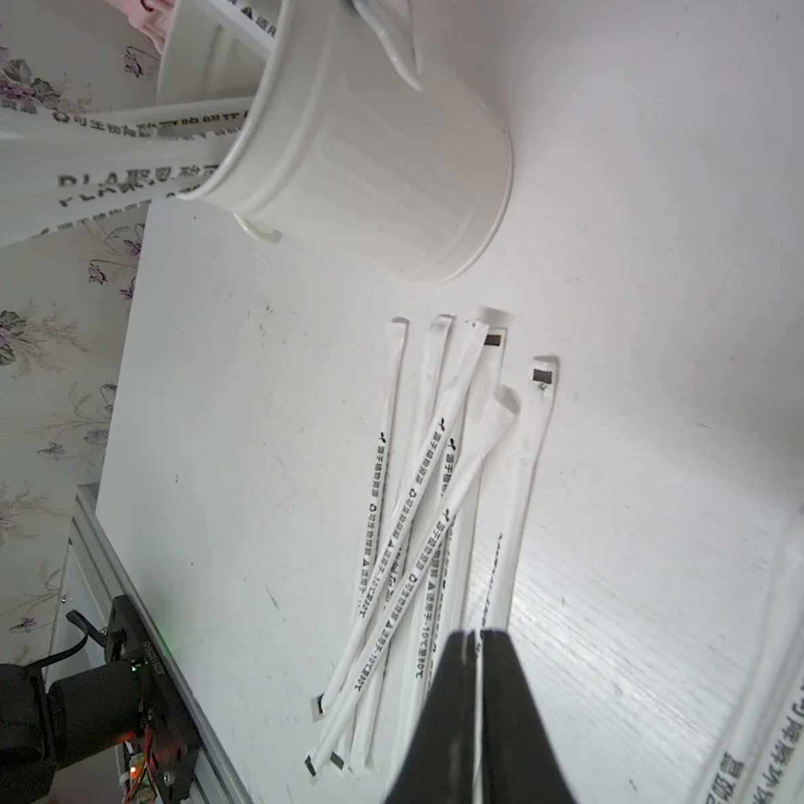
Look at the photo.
alignment offset from the gripper axis to the small white bucket at (367, 165):
left 0.036 m, up 0.085 m
the small white bucket at (367, 165) forward distance from tips along the approach axis:
0.110 m
